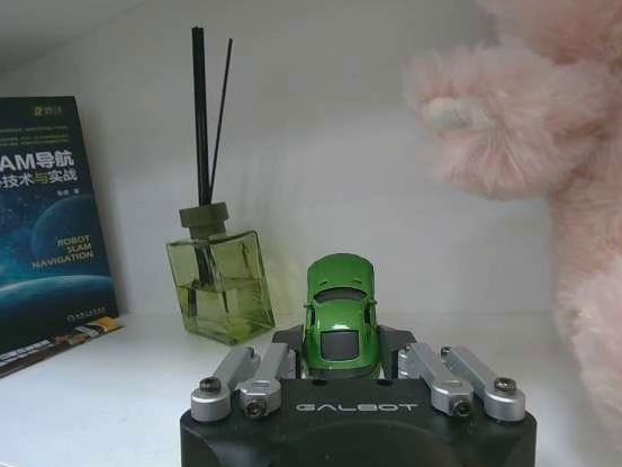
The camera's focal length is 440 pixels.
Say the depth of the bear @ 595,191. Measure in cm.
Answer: 15.8 centimeters.
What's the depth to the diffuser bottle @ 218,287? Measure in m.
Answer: 0.334 meters.
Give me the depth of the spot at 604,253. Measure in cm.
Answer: 14.9 centimeters.
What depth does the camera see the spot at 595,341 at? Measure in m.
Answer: 0.130 meters.
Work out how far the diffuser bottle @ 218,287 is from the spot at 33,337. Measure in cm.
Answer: 24.4 centimeters.
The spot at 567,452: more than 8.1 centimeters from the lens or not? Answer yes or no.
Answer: Yes.
